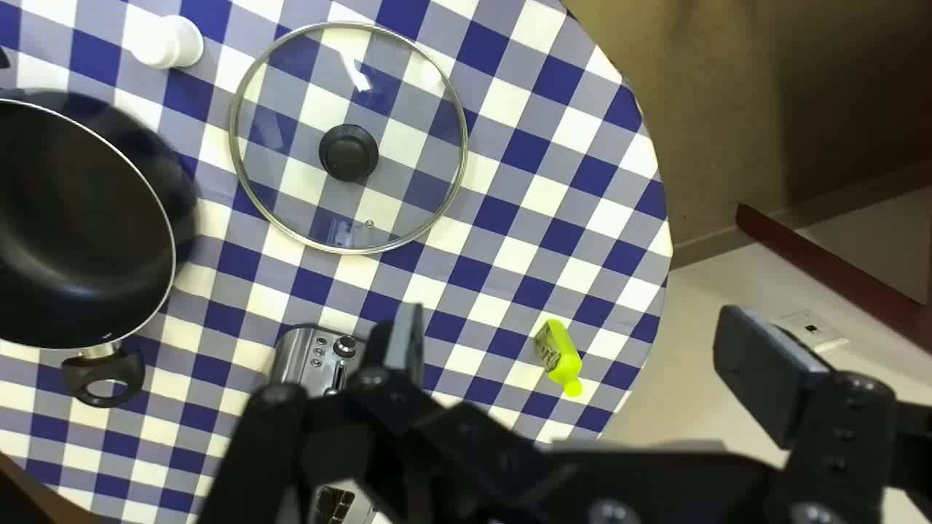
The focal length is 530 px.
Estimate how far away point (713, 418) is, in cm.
93.7
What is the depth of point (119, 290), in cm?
60.8
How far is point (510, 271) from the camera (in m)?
0.653
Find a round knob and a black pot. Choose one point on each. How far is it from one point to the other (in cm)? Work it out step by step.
Round knob: pixel (347, 151), depth ≈ 52.7 cm
Black pot: pixel (98, 199), depth ≈ 57.4 cm
Offset in the image plane ≈ 28.1 cm
Depth offset = 57.4 − 52.7 = 4.7 cm
Straight-line distance = √(offset in the image plane² + depth offset²) = √(28.1² + 4.7²) = 28.5 cm
